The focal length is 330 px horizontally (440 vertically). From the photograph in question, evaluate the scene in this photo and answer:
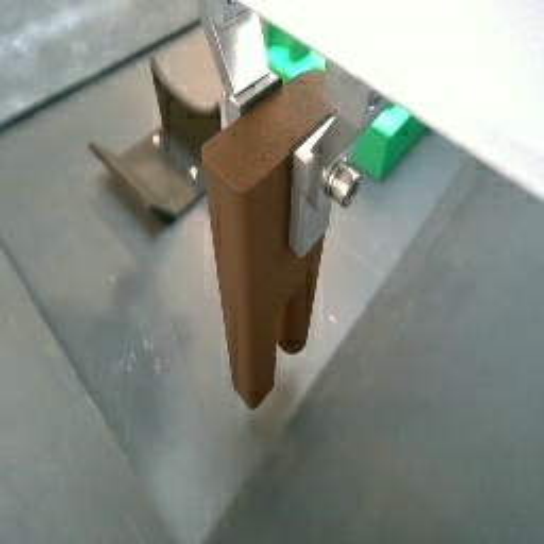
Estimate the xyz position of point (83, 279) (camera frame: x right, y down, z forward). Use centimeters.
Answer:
(-18.5, 0.6, 33.6)

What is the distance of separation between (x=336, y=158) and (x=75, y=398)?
0.25 meters

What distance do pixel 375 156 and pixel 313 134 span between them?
0.30m

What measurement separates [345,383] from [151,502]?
0.507 feet

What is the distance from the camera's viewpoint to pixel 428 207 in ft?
1.24

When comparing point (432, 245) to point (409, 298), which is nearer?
point (409, 298)

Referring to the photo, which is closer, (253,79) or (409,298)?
(253,79)

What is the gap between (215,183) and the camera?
0.12 m

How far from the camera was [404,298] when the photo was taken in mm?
271

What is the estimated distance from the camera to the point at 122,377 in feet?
0.93

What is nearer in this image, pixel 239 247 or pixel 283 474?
pixel 239 247

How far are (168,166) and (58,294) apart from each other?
0.17m

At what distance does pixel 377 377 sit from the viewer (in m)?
0.22

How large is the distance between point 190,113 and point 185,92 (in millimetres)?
138

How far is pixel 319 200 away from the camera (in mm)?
126

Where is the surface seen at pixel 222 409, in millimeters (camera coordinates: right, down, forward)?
(-36, 84, 270)

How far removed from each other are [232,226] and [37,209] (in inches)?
14.58

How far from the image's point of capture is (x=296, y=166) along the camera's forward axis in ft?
0.39

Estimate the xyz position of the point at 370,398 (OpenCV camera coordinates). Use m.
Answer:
(0.068, 0.061, 0.213)

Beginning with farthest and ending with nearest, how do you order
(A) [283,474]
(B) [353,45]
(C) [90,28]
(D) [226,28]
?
(C) [90,28] → (A) [283,474] → (D) [226,28] → (B) [353,45]

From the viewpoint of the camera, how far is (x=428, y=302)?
0.808ft

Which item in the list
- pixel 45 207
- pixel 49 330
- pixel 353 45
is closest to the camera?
pixel 353 45

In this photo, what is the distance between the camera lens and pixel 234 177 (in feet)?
0.37
